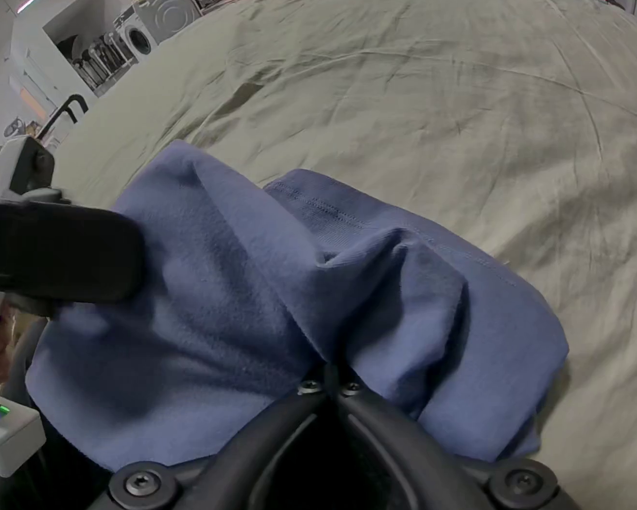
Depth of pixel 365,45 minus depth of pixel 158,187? 108 millimetres
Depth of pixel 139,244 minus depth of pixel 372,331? 22 millimetres
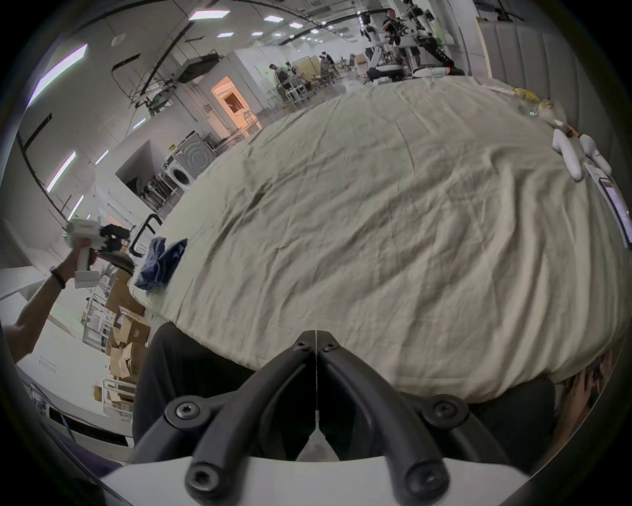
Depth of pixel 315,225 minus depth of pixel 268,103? -4842 millimetres
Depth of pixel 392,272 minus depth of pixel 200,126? -5149 millimetres
